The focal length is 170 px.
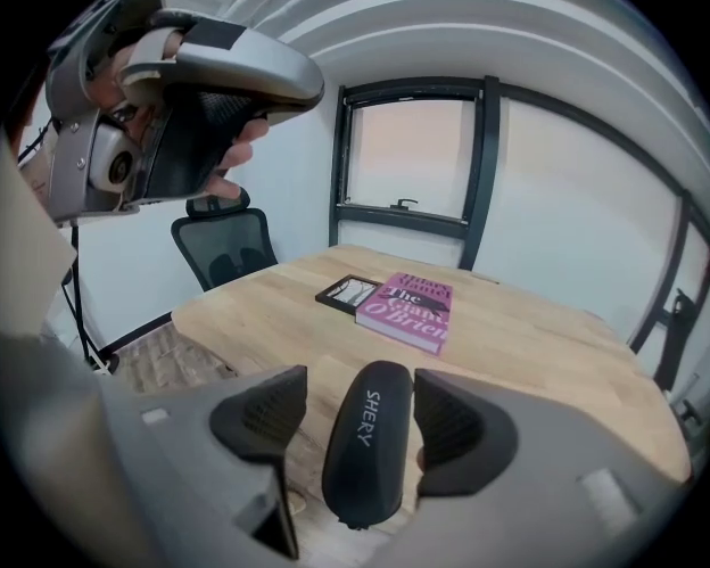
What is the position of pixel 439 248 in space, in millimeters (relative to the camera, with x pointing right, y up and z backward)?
(519, 216, -978)

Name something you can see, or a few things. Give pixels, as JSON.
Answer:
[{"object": "black oblong hard-shell glasses case", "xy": [368, 450]}]

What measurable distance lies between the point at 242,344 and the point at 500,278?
1200 mm

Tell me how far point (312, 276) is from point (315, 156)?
2.794ft

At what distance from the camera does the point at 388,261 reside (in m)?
0.688

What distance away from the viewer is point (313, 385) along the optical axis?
202 mm

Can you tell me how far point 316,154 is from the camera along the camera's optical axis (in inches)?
35.05

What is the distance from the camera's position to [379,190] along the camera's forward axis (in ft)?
3.411

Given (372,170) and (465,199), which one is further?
(372,170)

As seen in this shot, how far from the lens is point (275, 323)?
11.93 inches

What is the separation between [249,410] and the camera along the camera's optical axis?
0.050 meters

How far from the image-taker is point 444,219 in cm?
87.0

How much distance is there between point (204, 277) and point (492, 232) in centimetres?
146.6

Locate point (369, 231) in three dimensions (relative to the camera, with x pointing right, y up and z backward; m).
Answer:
(0.098, 0.364, -1.163)

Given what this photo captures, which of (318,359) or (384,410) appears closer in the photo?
(384,410)

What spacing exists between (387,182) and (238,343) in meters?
1.127

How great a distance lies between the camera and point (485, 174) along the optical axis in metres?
0.635

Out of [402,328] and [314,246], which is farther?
[314,246]
